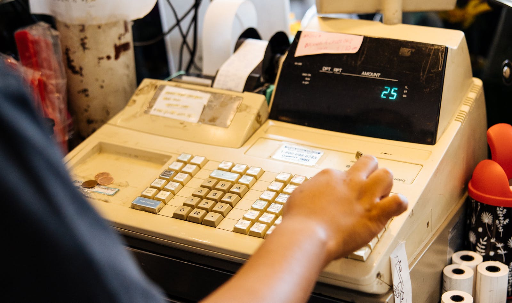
The estimated depth of the register keypad from the camera is 738 millimeters.
Relative to the camera, point (353, 72) sits at a depth of 830 millimeters.
The camera is separated from the light blue key at (147, 204) by 742 millimeters.
The z-distance from the camera to the white paper roll at (469, 262) is 788 millimeters.
In the depth comparison of the white printed note at (327, 43) and point (280, 26), the closer one is the white printed note at (327, 43).
The distance between the lens and the black display panel at (366, 90) is 819 millimeters.
The 3D distance between the black display panel at (366, 90) and the white printed note at (327, 43) comes to 77 millimeters.
Point (128, 132) is at a depth of 873 millimeters.
